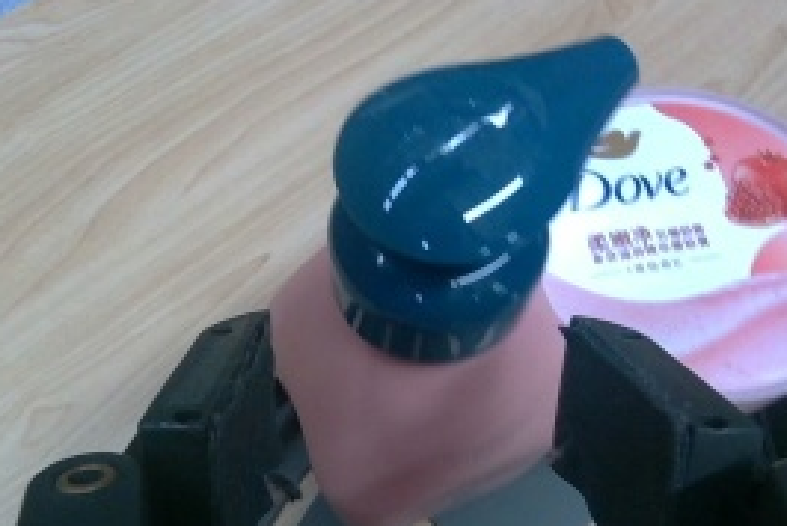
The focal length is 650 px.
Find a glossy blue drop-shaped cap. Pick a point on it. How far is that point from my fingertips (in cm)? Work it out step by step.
Where the fingertips would meet: pixel (414, 387), depth ~ 11.4 cm
Glossy blue drop-shaped cap: pixel (467, 144), depth ~ 9.6 cm
Ahead = object depth - fingertip depth = 9.6 - 11.4 = -1.8 cm
Right of the fingertips ~ 0.7 cm
Down from the fingertips ~ -3.7 cm
Distance = sqrt(ahead**2 + right**2 + down**2) = sqrt((-1.8)**2 + 0.7**2 + (-3.7)**2) = 4.2 cm
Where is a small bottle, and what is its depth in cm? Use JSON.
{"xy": [417, 346], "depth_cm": 11.2}
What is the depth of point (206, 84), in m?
0.290
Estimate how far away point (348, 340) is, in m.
0.123
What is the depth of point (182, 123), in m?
0.282
